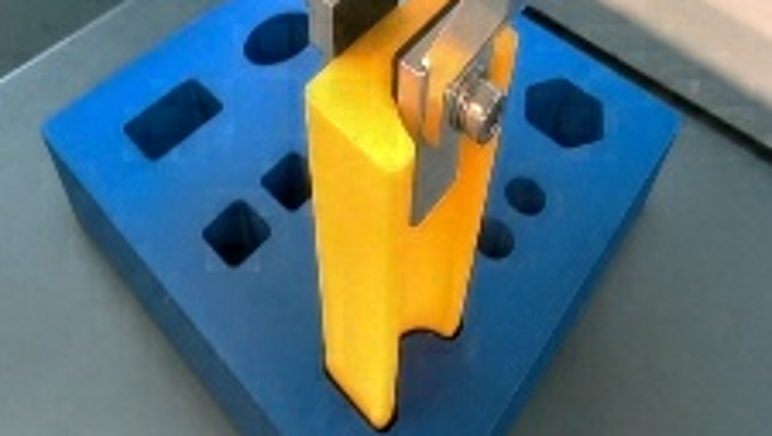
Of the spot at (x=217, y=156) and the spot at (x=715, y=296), the spot at (x=217, y=156) is higher.
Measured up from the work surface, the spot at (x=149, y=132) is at 0.041 m.
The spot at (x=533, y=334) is 0.049 m above the work surface.
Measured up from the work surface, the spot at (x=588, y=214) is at 0.049 m.
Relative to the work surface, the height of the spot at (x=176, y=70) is 0.051 m.
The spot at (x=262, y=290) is 0.049 m above the work surface.
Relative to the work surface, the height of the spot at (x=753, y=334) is 0.000 m.
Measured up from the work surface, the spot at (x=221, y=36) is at 0.051 m.
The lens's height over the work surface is 0.218 m.
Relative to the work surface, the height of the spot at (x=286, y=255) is 0.049 m.
